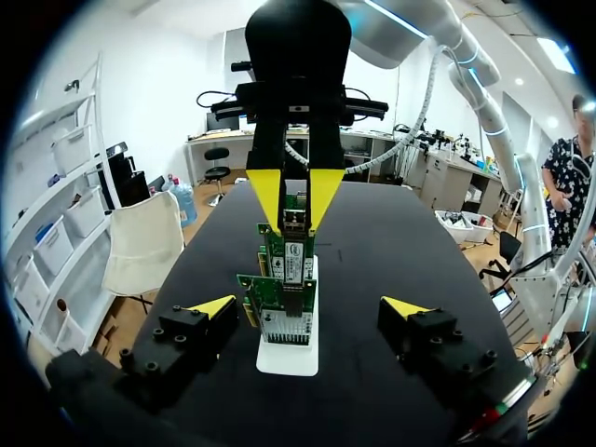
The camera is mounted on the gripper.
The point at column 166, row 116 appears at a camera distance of 167.8 cm.
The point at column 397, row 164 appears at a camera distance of 250.1 cm.
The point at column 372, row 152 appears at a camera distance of 247.7 cm.
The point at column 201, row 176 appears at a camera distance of 270.9 cm.
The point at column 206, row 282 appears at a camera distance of 31.8 cm.
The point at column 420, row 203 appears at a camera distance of 60.5 cm.
